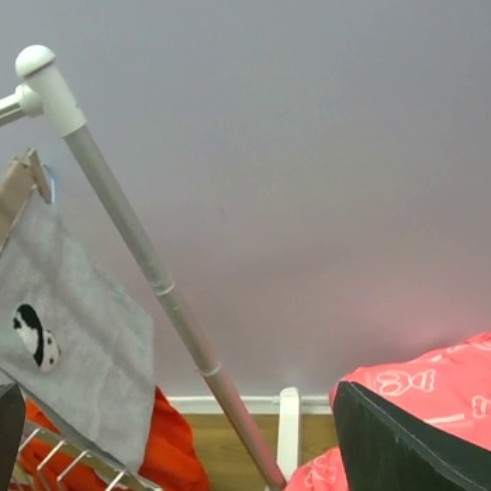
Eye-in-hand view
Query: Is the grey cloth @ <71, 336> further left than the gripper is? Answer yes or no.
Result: yes
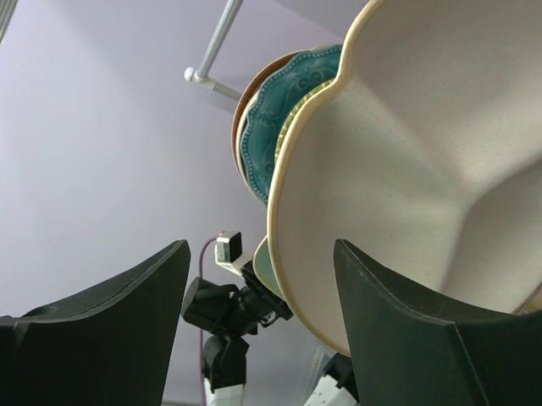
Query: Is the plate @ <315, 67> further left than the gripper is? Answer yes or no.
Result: no
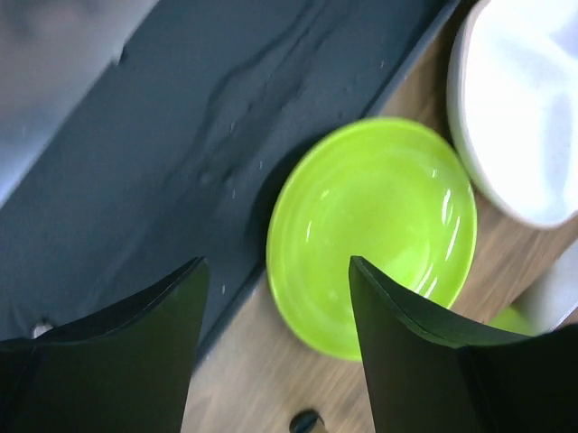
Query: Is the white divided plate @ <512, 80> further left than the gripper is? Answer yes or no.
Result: no
